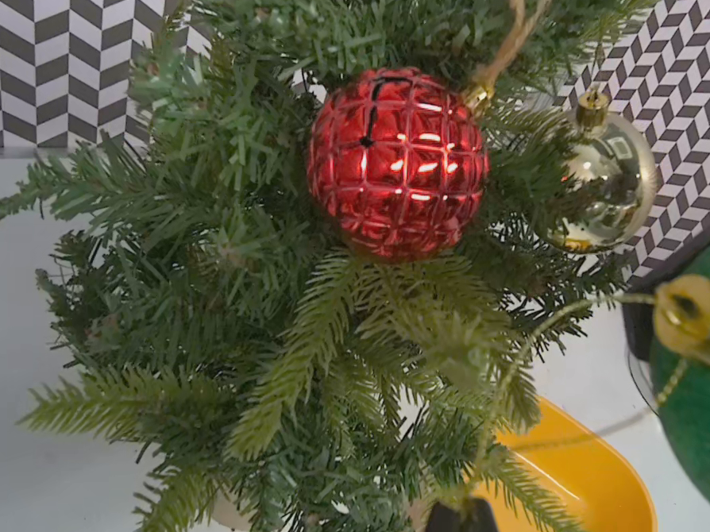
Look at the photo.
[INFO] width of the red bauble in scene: 0.052 metres.
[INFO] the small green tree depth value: 0.158 metres.
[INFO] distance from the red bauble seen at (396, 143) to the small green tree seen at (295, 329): 0.061 metres.
